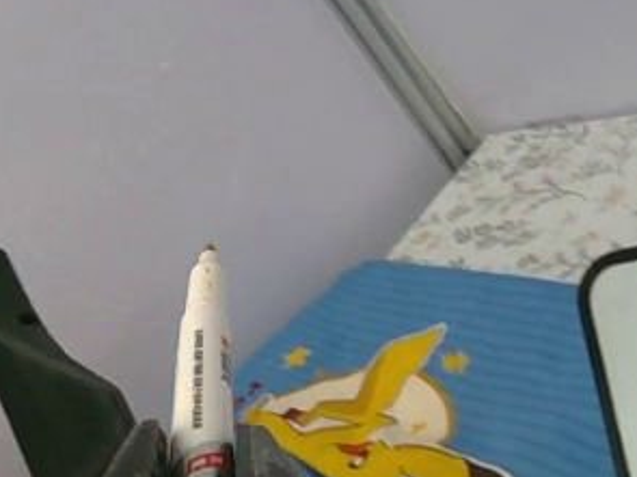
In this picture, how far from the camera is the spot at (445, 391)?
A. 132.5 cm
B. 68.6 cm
B. 68.6 cm
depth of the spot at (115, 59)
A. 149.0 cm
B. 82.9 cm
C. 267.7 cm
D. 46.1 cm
B. 82.9 cm
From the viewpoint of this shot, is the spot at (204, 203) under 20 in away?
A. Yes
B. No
B. No
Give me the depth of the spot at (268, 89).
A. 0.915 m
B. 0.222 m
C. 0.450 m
A. 0.915 m
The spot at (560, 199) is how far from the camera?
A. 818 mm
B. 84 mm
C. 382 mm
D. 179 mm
A. 818 mm
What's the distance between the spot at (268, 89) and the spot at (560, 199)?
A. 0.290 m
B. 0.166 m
A. 0.290 m
